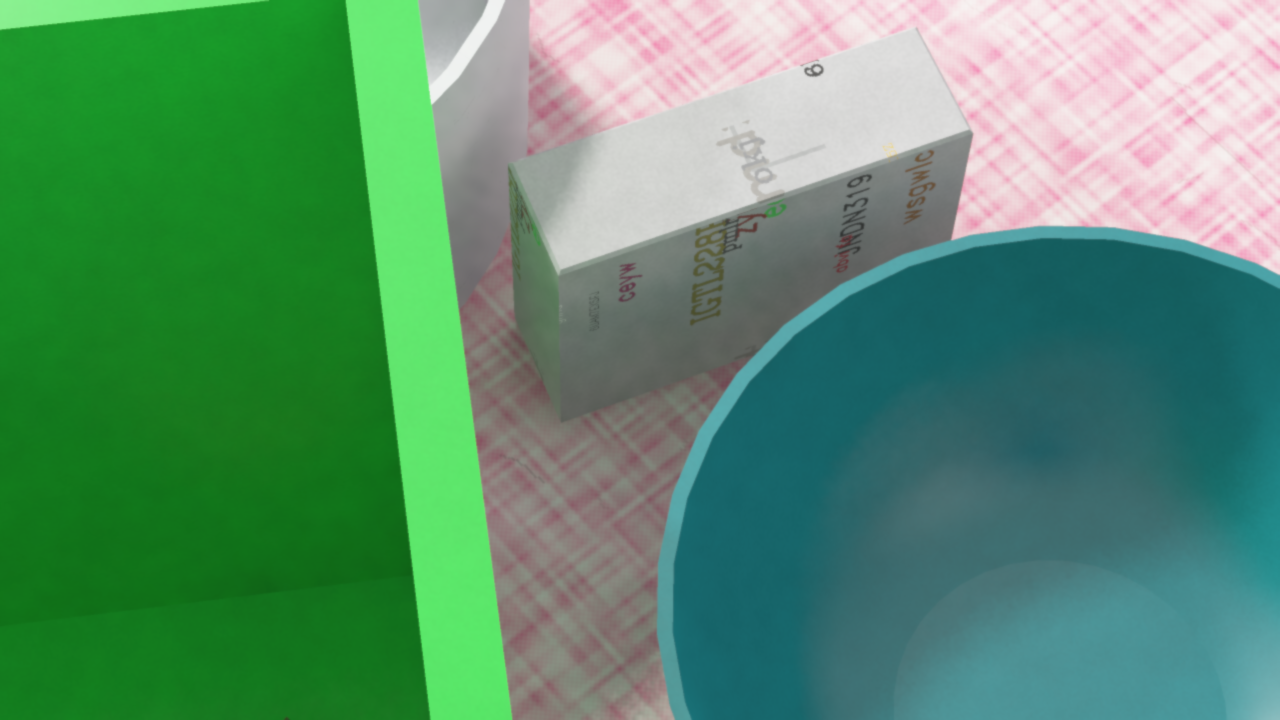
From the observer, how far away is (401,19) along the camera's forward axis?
18.21 inches

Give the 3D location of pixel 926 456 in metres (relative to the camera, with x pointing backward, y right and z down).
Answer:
(-0.656, 0.061, 0.021)

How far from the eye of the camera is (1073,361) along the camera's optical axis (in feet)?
2.142

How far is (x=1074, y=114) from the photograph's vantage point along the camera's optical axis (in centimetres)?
71.7

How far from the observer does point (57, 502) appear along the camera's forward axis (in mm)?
602

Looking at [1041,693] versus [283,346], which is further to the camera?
[1041,693]

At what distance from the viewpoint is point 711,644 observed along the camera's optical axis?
613mm

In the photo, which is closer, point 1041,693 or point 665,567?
point 665,567

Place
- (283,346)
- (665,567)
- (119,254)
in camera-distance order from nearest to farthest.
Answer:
(119,254), (283,346), (665,567)

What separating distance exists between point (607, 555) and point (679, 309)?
0.056 meters

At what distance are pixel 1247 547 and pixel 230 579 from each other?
0.215 m

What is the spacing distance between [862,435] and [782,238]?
4.5cm

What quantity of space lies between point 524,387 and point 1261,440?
0.160 m

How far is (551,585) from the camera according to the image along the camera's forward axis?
25.95 inches

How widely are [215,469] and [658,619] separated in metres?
0.091

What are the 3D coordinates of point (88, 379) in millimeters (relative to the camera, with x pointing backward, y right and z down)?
(-560, -100, 4)

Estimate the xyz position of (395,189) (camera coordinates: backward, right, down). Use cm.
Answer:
(-44.9, -3.6, -2.5)

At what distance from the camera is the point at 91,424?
57.5 centimetres

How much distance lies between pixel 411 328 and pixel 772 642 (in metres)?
0.213

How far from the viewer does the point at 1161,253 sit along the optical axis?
63.3cm

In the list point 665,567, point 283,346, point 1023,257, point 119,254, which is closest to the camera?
point 119,254

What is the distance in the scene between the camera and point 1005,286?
2.103ft
